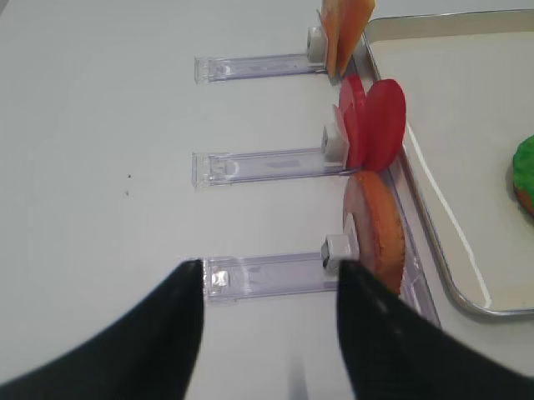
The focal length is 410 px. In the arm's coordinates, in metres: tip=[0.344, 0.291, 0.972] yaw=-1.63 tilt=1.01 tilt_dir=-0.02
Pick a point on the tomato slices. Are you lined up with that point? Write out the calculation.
Tomato slices: pixel (375, 126)
Going straight down, the gripper lands at: (287, 395)
Error right in the image: about 0.085 m
Error up in the image: about 0.193 m
Image right, in the arm's axes = (cos(yaw), sin(yaw)) = (cos(-1.63), sin(-1.63)) = (-0.059, -0.998)
Image up, in the arm's axes = (-sin(yaw), cos(yaw)) = (0.998, -0.059)
Move = error right * image right + error up * image up = 0.085 * (-0.059, -0.998) + 0.193 * (0.998, -0.059) = (0.188, -0.096) m
New position = tip + move = (0.344, 0.291) + (0.188, -0.096) = (0.532, 0.195) m
Distance to move = sqrt(0.188^2 + (-0.096)^2) = 0.211 m
Lined up (within 0.02 m)? 0.211 >= 0.02, so no
